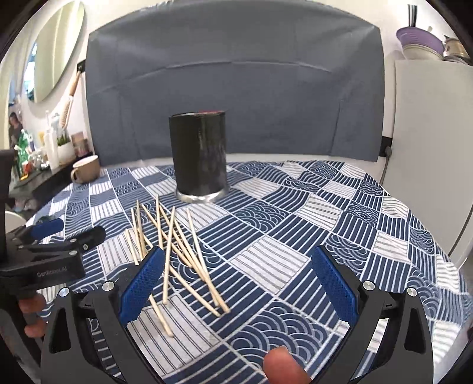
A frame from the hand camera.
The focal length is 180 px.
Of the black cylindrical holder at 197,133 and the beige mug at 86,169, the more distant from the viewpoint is the beige mug.
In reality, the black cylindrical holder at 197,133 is 10 cm wide.
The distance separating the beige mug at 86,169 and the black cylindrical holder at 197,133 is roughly 42 cm.
